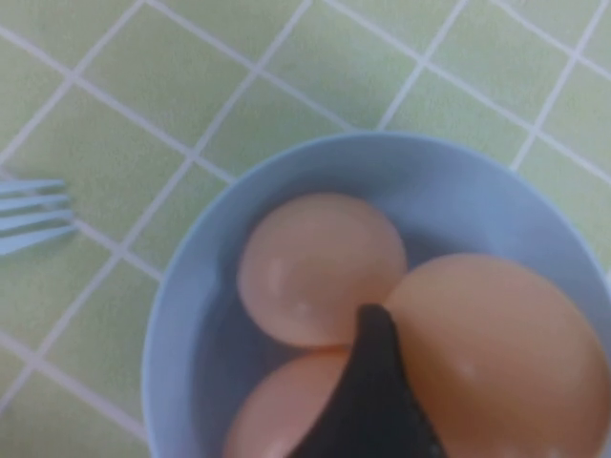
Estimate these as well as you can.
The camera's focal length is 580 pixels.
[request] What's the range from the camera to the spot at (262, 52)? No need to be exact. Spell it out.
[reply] twenty centimetres
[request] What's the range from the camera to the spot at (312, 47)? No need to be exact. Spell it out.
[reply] twenty-one centimetres
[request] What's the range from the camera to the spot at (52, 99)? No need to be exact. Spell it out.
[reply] nineteen centimetres
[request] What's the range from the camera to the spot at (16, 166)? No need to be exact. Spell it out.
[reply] eighteen centimetres
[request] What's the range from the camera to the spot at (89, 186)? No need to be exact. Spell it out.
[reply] eighteen centimetres
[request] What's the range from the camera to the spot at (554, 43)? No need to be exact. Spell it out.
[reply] twenty-two centimetres
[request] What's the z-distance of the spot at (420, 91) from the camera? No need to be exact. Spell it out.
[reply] twenty-one centimetres
